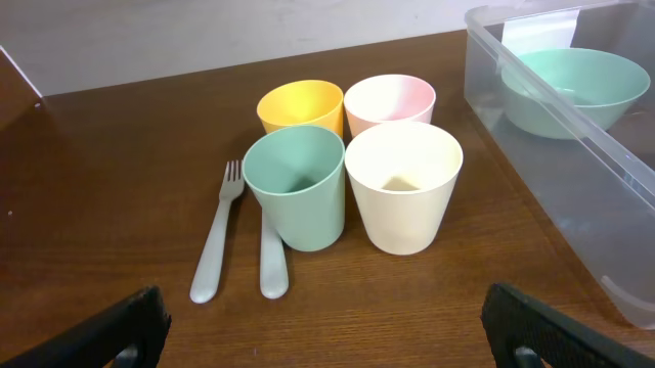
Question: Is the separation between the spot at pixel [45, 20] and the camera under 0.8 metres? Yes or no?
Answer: yes

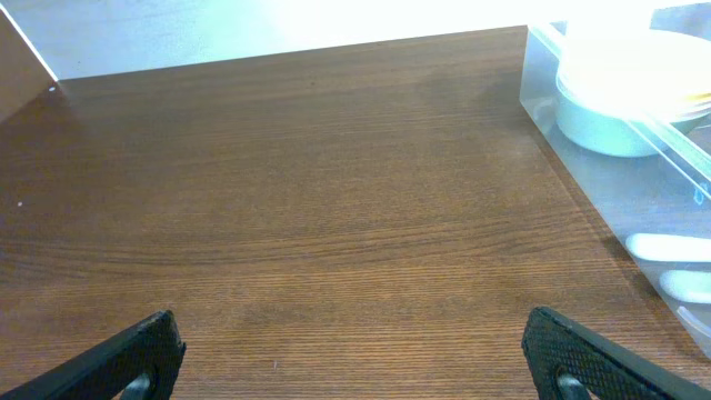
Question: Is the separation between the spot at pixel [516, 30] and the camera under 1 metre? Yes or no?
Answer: yes

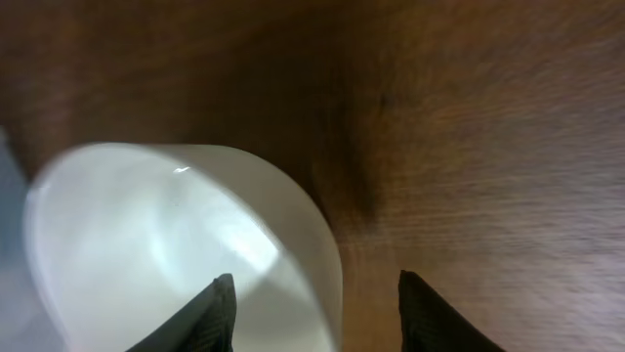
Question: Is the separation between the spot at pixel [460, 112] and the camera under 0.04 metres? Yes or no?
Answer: no

